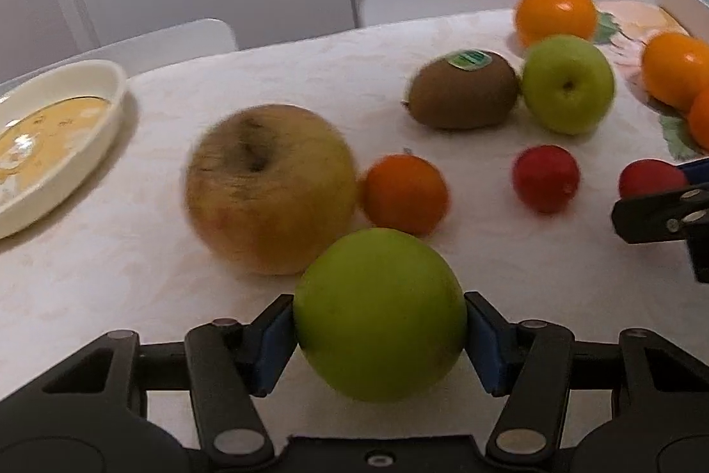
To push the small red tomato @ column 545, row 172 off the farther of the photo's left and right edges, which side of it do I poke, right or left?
right
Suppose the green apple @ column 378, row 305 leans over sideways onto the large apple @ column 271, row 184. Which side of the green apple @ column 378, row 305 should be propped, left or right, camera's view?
left
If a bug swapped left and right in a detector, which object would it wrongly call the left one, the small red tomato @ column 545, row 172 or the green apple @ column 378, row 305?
the small red tomato
